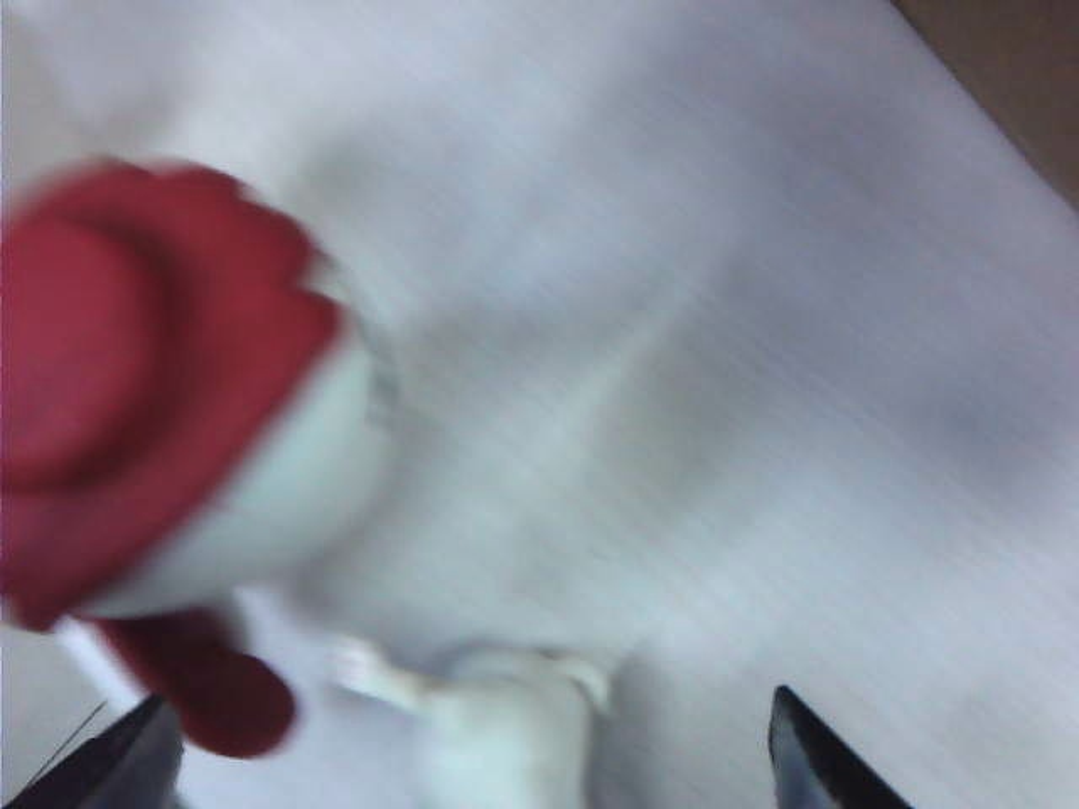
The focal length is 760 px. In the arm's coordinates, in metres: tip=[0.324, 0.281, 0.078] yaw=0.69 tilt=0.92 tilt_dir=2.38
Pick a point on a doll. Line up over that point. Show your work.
Doll: pixel (504, 725)
Where the gripper would land: (541, 697)
Gap right in the picture ≈ -0.007 m
Gap up in the picture ≈ -0.005 m
Picture right, in the arm's axes = (cos(yaw), sin(yaw)) = (cos(0.69), sin(0.69)) = (0.771, 0.637)
Picture up, in the arm's axes = (-sin(yaw), cos(yaw)) = (-0.637, 0.771)
Move = gap right · picture right + gap up · picture up = -0.007 · (0.771, 0.637) + (-0.005) · (-0.637, 0.771) = (-0.002, -0.008) m
Target = tip + move = (0.324, 0.281) + (-0.002, -0.008) = (0.322, 0.273) m
Distance to move = √((-0.002)² + (-0.008)²) = 0.008 m
Already lined up (within 0.02 m)? 0.008 < 0.02, so yes
